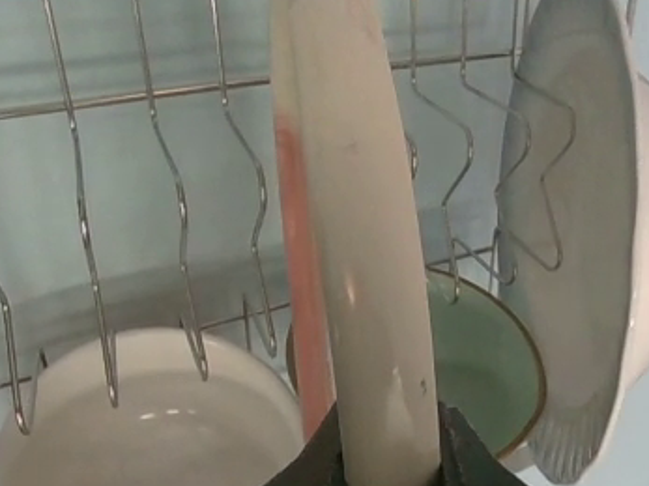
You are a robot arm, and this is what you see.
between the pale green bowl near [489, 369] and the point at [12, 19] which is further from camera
The pale green bowl near [489, 369].
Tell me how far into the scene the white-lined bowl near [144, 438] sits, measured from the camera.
30.9 cm.
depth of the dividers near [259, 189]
36.0 cm.
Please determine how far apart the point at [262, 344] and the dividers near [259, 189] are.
8.4 cm.
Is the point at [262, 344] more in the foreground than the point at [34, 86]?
No.
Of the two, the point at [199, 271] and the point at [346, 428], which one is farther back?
The point at [199, 271].
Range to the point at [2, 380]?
33.6 cm.
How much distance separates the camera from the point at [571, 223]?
32.9 cm.
